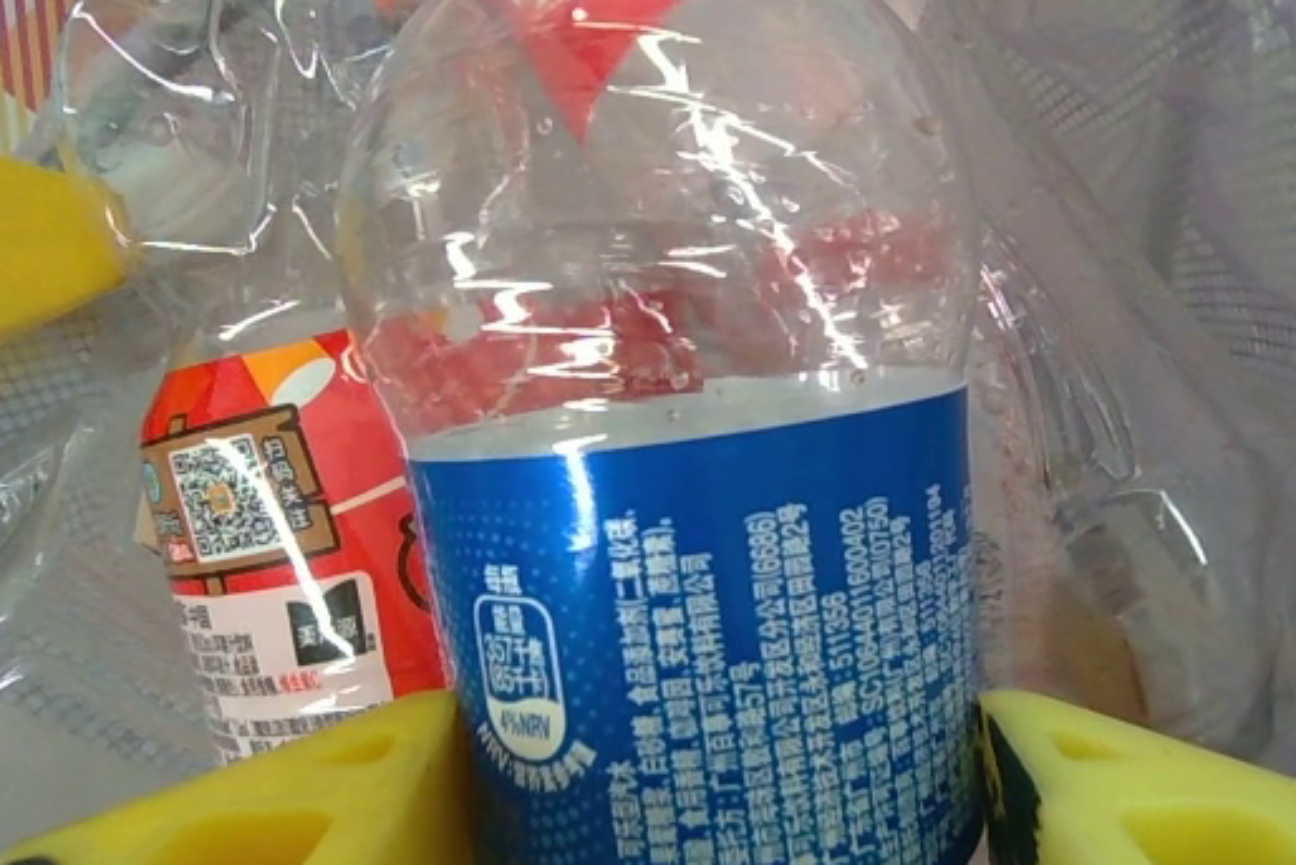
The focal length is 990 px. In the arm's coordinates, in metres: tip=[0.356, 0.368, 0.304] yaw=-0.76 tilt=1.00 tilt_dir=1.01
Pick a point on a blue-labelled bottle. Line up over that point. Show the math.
Blue-labelled bottle: at (682, 576)
Where the gripper would land: (722, 750)
Error right in the picture ~ 0.006 m (as if seen from straight overhead; perspective puts the point's pixel left of the landing spot)
Error up in the picture ~ 0.008 m
Picture right, in the arm's axes = (cos(yaw), sin(yaw)) = (cos(-0.76), sin(-0.76)) = (0.725, -0.689)
Picture up, in the arm's axes = (-sin(yaw), cos(yaw)) = (0.689, 0.725)
Move = error right * picture right + error up * picture up = 0.006 * (0.725, -0.689) + 0.008 * (0.689, 0.725) = (0.010, 0.002) m
Target = tip + move = (0.356, 0.368) + (0.010, 0.002) = (0.366, 0.370) m
Length of the move = sqrt(0.010**2 + 0.002**2) = 0.010 m
Lined up already (within 0.02 m)? 0.010 < 0.02, so yes
